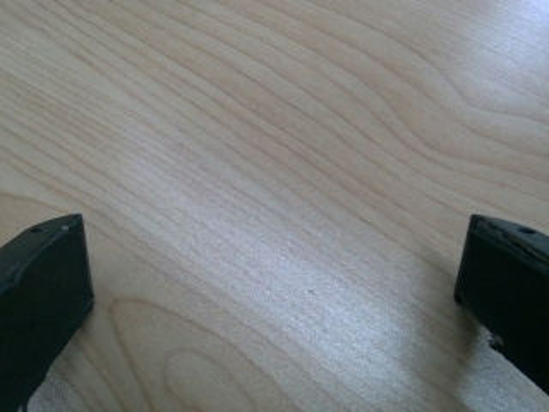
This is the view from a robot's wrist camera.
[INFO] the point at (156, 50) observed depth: 13 cm.
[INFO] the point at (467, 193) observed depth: 12 cm.
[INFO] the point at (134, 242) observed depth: 10 cm.
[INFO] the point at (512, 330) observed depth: 8 cm.
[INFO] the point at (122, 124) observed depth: 12 cm.
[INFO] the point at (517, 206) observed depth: 11 cm.
